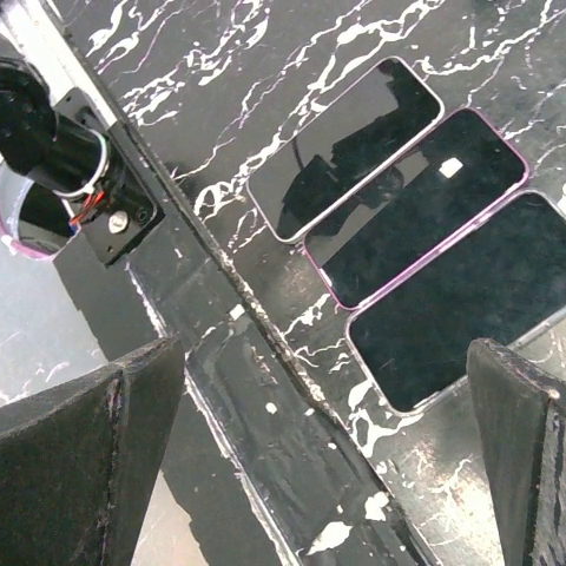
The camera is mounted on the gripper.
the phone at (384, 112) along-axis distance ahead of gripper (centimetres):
24.3
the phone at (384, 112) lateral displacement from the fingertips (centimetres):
right by 3.6
